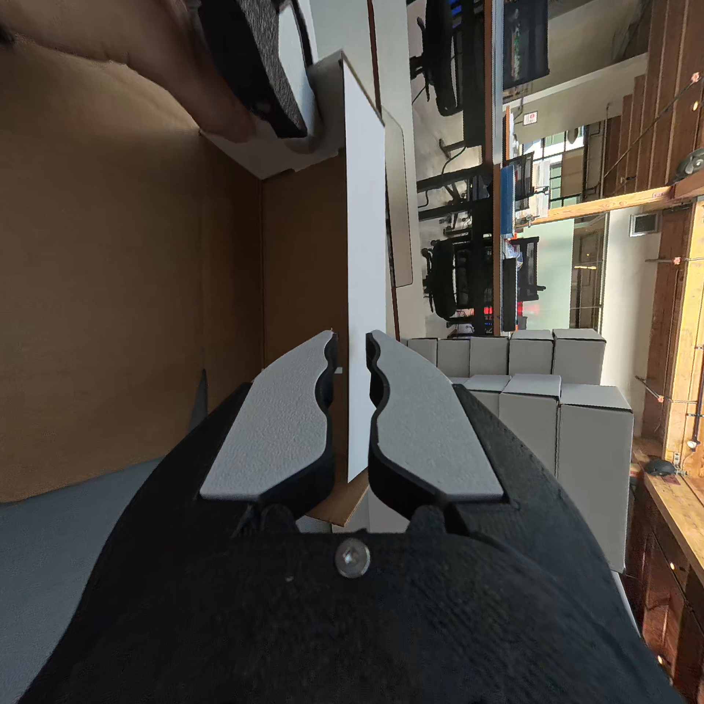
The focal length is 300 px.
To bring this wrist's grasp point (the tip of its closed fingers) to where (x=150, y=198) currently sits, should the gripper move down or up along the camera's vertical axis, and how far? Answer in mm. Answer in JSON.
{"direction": "up", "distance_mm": 75}

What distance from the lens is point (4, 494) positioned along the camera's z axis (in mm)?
116

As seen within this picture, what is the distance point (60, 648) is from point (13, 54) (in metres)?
0.20

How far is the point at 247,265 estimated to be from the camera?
0.718 ft

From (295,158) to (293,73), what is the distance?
0.08 m

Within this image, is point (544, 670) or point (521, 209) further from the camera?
point (521, 209)

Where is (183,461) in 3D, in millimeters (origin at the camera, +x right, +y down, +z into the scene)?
(-40, 26, 70)

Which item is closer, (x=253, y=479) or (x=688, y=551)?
(x=253, y=479)

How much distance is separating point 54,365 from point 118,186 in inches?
3.60

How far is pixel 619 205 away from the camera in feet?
15.38

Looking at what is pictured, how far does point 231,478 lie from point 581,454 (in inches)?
13.22

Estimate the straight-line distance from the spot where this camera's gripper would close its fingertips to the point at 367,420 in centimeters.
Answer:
5.0

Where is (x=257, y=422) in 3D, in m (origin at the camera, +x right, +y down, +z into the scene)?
(-0.026, 0.019, 0.080)

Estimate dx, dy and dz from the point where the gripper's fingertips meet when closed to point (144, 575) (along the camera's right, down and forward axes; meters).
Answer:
(-0.036, 0.046, -0.094)

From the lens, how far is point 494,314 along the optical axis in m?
1.55

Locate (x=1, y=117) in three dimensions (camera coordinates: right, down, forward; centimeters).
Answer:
(-13.5, -9.1, 11.4)

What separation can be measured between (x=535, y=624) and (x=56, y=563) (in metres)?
0.19

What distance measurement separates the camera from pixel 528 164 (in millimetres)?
3106

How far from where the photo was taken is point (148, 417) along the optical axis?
160 mm

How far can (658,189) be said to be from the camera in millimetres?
4510

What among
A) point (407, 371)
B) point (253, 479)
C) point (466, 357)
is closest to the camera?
point (253, 479)

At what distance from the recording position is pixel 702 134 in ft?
13.87

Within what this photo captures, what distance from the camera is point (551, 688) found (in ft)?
0.12

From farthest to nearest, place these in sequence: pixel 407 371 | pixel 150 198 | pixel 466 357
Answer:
pixel 466 357 → pixel 150 198 → pixel 407 371

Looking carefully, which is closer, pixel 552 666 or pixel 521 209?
pixel 552 666

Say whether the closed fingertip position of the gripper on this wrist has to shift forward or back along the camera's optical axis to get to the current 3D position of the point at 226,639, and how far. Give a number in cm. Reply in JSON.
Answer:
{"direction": "back", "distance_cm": 10.3}

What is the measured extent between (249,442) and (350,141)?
0.485 ft
